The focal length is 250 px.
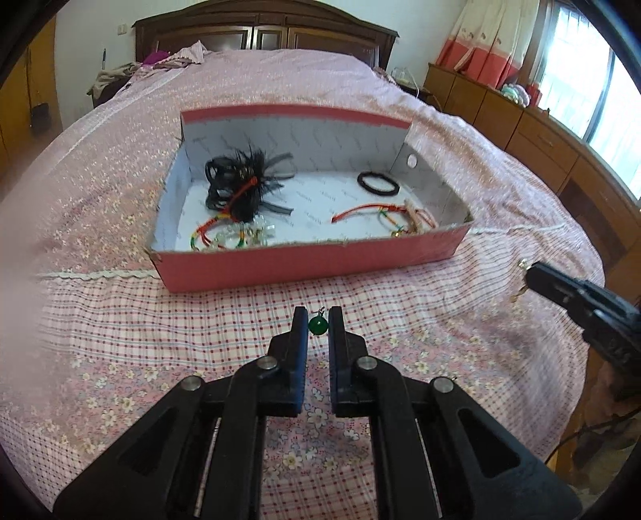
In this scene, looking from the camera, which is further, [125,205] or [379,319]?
[125,205]

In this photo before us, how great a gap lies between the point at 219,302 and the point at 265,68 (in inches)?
47.66

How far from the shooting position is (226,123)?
21.7 cm

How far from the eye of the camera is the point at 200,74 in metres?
0.786

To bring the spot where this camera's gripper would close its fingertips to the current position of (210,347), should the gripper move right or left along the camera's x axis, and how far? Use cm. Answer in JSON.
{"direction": "left", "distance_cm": 6.9}

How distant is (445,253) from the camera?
8.58 inches

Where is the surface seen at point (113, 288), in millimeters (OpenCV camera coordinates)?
(-164, 27, 149)

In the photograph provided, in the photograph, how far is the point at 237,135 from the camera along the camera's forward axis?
0.762 ft

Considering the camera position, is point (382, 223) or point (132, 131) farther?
point (132, 131)

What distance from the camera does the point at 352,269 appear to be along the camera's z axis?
186 millimetres

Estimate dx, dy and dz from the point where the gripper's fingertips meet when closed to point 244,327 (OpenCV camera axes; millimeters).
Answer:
(-48, 13, 25)

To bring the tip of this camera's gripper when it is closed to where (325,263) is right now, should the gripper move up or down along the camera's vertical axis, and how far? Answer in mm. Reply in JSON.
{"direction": "up", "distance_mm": 29}

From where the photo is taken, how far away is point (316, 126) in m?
0.248

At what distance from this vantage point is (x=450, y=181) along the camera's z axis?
340 mm

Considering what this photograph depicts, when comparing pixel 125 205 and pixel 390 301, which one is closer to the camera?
pixel 390 301

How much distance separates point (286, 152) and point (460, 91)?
6.918 feet

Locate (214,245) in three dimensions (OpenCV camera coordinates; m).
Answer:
(-0.083, -0.009, 0.190)

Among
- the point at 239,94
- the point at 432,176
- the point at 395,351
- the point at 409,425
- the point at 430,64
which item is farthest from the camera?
the point at 430,64

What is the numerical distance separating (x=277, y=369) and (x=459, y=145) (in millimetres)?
563

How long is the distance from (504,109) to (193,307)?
203.7 cm

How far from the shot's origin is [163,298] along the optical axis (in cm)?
15.7

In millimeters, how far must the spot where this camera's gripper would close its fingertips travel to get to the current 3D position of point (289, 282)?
58

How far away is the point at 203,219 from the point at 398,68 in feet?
7.168

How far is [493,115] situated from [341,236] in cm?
192.6

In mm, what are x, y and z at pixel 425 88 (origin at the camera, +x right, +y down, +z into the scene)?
(1037, -1592, 1775)

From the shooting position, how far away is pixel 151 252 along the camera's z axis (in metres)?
0.128

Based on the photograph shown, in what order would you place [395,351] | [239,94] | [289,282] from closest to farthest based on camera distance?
[395,351] → [289,282] → [239,94]
